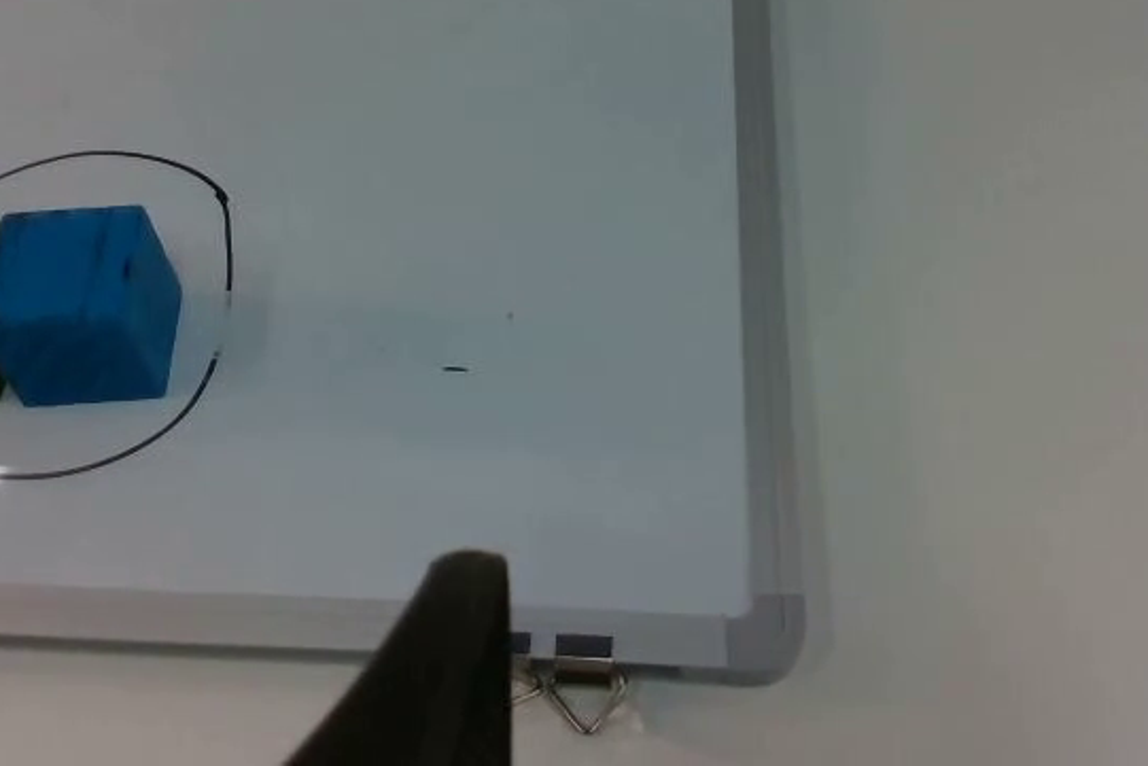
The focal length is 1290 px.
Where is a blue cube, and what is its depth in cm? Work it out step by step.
Position in the image: (79, 304)
Edges: (71, 211), (82, 402)
Span in pixels = sqrt((82 - 71)^2 + (402 - 211)^2) = 191 px
Physical span: about 6.8 cm
Distance = focal length * physical span / span in pixels = 1290 * 6.8 / 191 = 45.9 cm
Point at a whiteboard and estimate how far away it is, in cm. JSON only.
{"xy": [461, 119], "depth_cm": 55.9}
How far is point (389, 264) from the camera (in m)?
0.508
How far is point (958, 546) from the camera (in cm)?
42.8
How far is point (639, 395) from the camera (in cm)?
46.5
